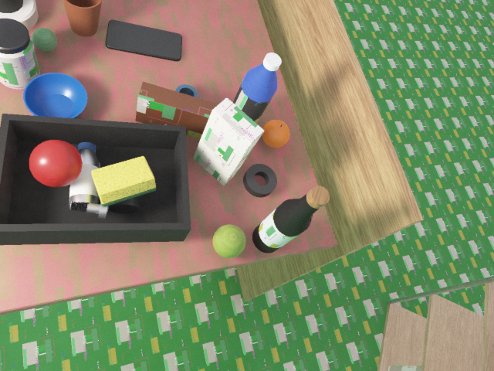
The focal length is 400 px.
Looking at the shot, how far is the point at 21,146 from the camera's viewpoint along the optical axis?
71.1 cm

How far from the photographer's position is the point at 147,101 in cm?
73.8

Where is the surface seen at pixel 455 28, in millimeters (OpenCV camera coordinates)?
(1514, -1138, 2900)

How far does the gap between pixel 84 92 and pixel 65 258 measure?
31.1 centimetres

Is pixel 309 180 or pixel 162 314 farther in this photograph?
pixel 162 314

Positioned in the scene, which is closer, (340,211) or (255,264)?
(340,211)

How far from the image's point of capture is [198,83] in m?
0.886

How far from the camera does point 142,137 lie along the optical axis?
29.35 inches

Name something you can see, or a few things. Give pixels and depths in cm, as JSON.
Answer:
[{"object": "bowl", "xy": [55, 96], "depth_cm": 76.6}]

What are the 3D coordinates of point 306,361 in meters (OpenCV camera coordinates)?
(0.241, 0.717, 1.628)

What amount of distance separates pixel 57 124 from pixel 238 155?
31.1 cm

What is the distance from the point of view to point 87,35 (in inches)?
33.11

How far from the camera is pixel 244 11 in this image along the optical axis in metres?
1.018

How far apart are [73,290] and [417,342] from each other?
164.9 cm

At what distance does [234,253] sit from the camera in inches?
27.95

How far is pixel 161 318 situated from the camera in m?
1.525

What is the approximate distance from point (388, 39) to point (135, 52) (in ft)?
7.282
